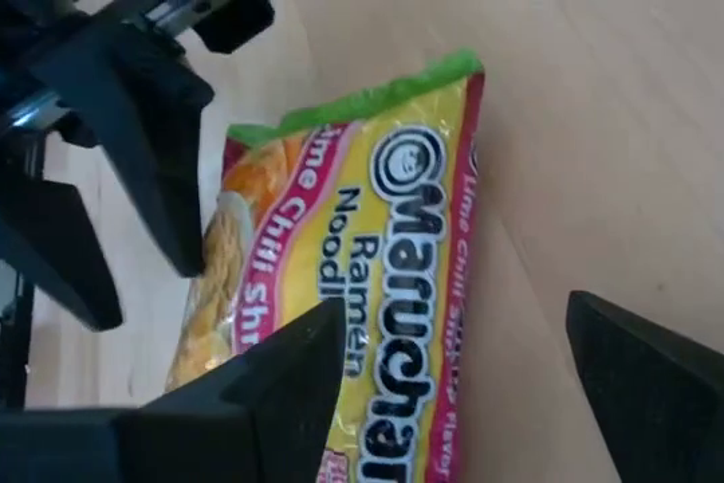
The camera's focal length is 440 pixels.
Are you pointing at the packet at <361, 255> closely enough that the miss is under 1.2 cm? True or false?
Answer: false
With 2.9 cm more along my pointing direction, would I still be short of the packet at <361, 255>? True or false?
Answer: false
